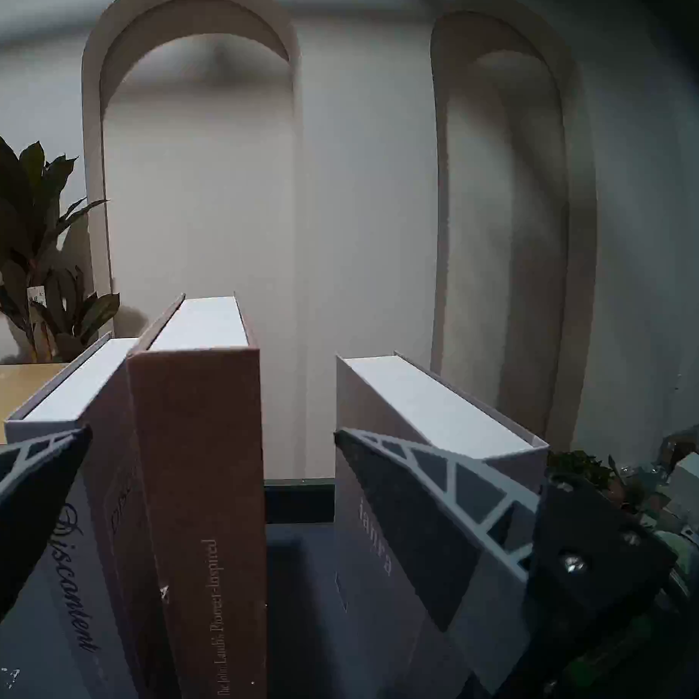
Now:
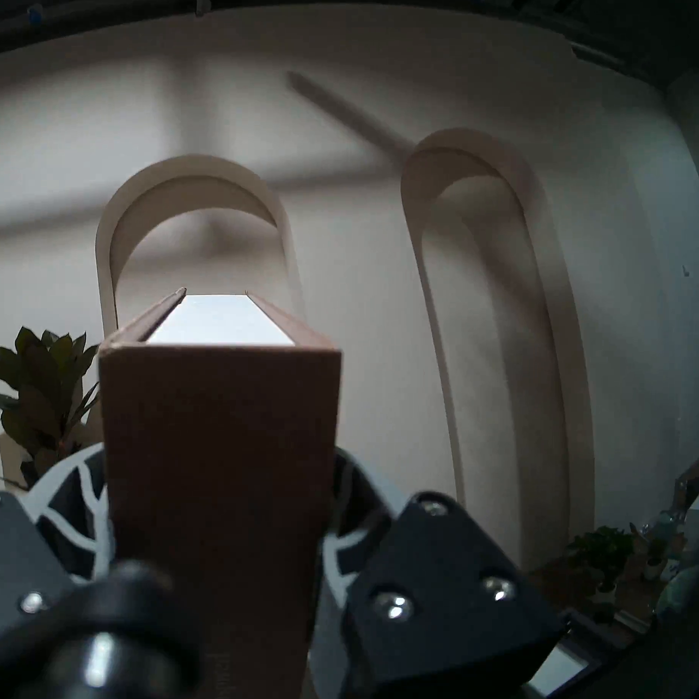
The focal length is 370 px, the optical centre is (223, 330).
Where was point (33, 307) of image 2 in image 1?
[14, 126]
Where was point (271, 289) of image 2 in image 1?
[273, 130]
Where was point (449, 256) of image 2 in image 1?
[475, 127]
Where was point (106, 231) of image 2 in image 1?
[98, 51]
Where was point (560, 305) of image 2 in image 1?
[582, 207]
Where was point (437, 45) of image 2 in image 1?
out of view
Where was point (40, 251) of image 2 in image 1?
[25, 67]
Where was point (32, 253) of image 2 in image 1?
[17, 69]
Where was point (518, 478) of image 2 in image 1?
[500, 376]
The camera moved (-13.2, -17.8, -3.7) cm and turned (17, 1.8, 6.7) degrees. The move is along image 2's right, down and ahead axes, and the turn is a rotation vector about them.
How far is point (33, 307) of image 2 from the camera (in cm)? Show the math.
Same point in image 1: (14, 126)
Lens distortion: too large to triangulate
Depth by eye: about 144.9 cm
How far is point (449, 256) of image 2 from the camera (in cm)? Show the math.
Same point in image 1: (475, 127)
Lens distortion: too large to triangulate
Depth by eye: about 167.8 cm
